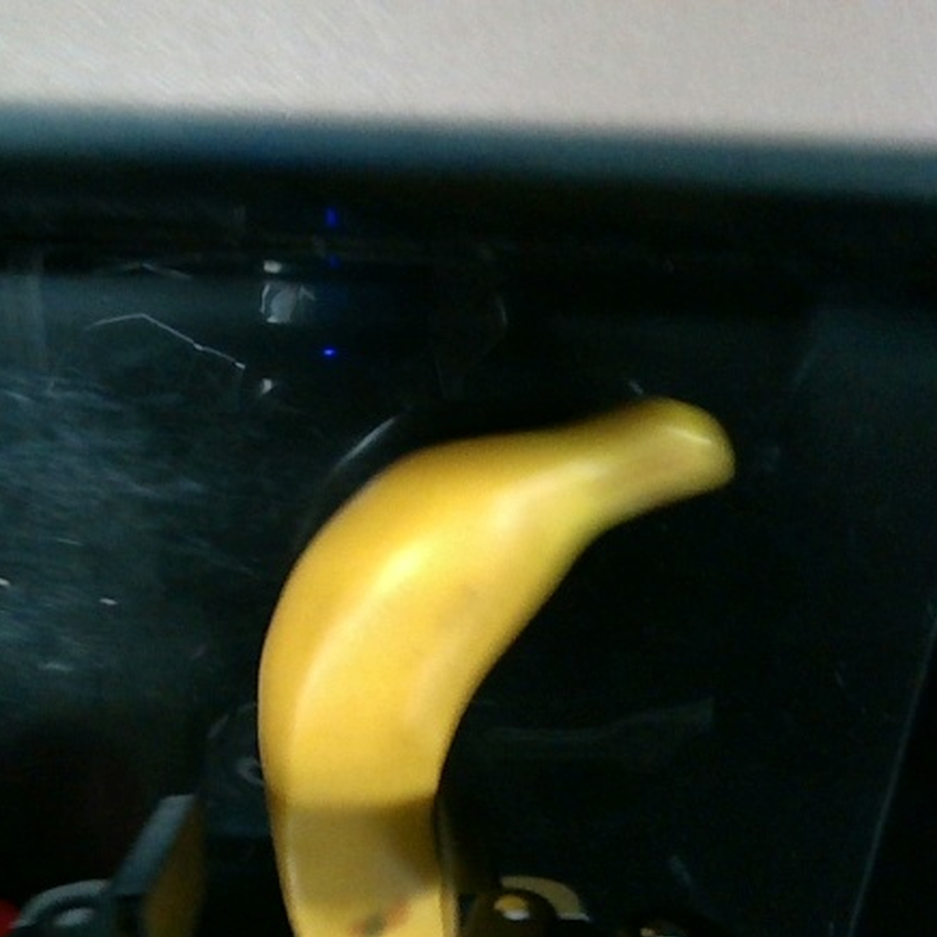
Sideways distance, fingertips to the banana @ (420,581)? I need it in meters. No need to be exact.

right: 0.02 meters

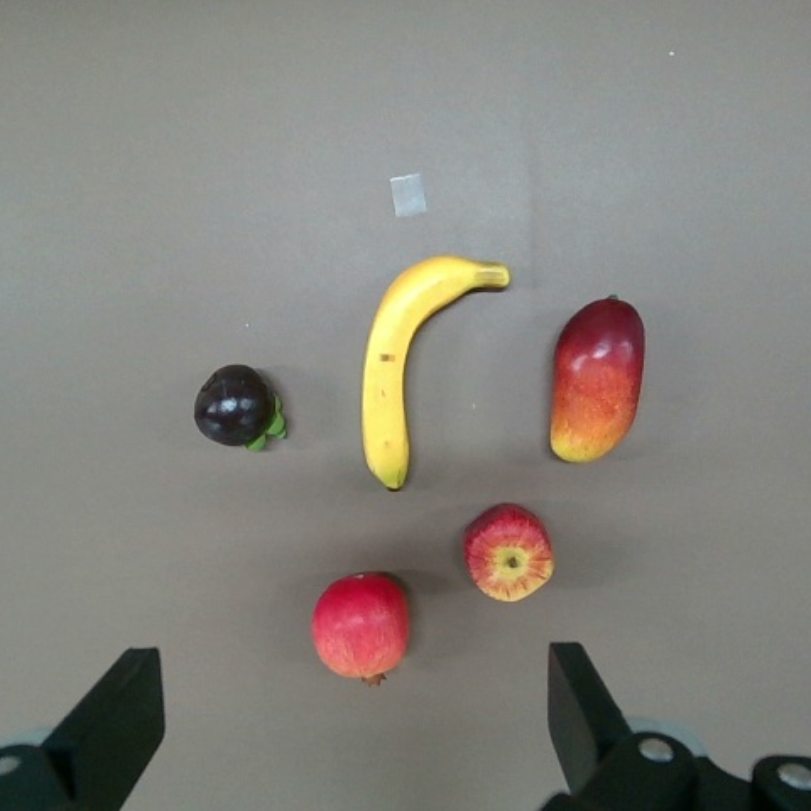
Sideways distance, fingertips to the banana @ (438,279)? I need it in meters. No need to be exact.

right: 0.04 meters

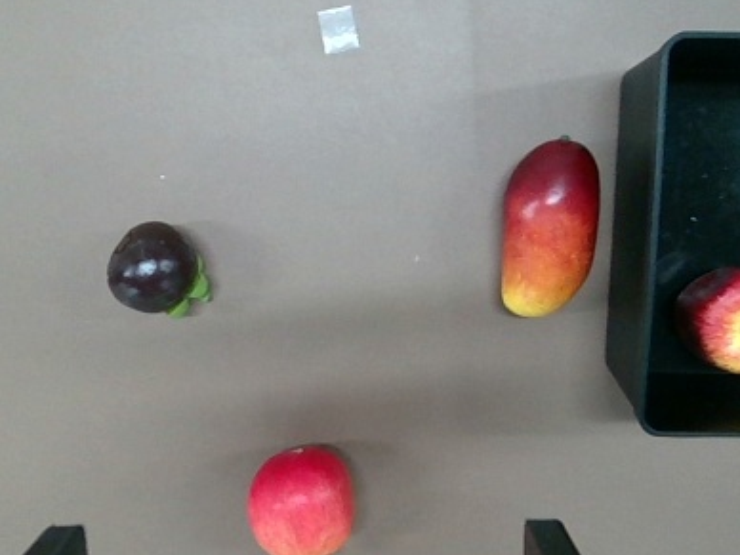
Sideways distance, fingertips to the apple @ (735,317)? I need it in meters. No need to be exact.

right: 0.25 meters

